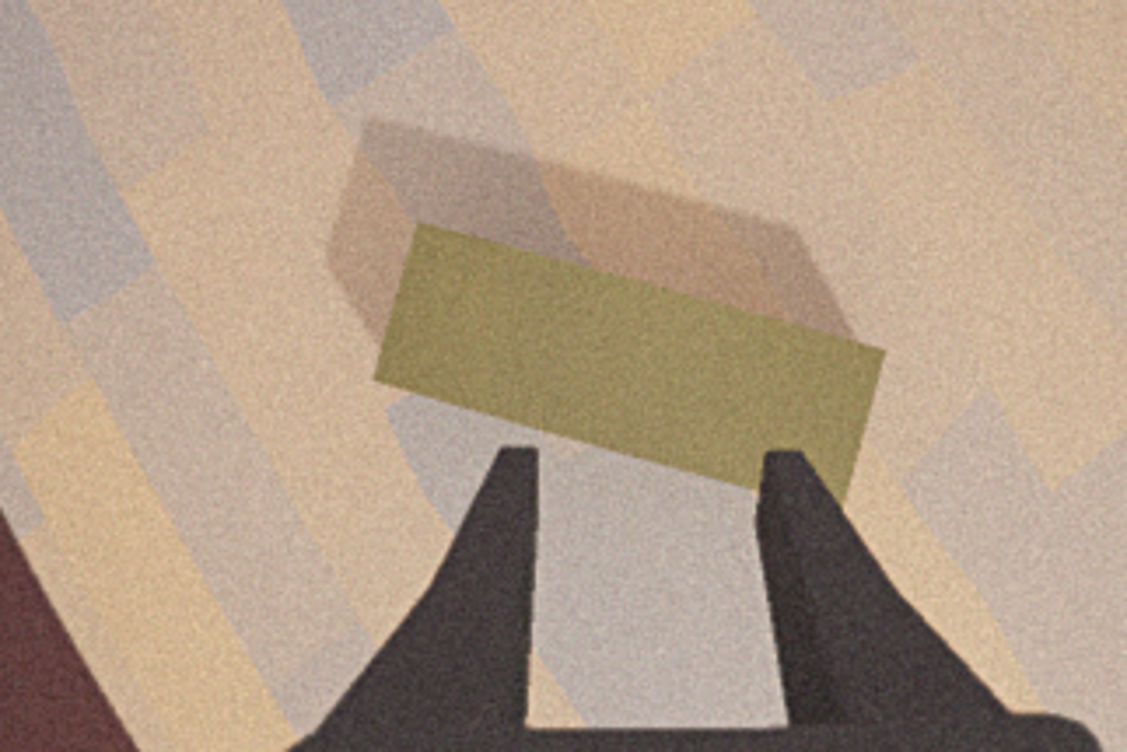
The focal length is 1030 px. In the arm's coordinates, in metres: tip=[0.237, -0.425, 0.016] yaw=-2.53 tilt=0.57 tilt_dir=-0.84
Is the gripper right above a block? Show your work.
Block: at (624, 362)
Spot straight below the gripper: (651, 450)
Offset right in the picture ≈ -0.006 m
Offset up in the picture ≈ 0.018 m
Picture right, in the arm's axes = (cos(yaw), sin(yaw)) = (cos(-2.53), sin(-2.53)) = (-0.819, -0.574)
Picture up, in the arm's axes = (-sin(yaw), cos(yaw)) = (0.574, -0.819)
Move = offset right × picture right + offset up × picture up = -0.006 × (-0.819, -0.574) + 0.018 × (0.574, -0.819) = (0.015, -0.011) m
New position = tip + move = (0.237, -0.425) + (0.015, -0.011) = (0.252, -0.436) m
Length of the move = √(0.015² + (-0.011)²) = 0.019 m
Lined up (within 0.02 m)? 0.019 < 0.02, so yes
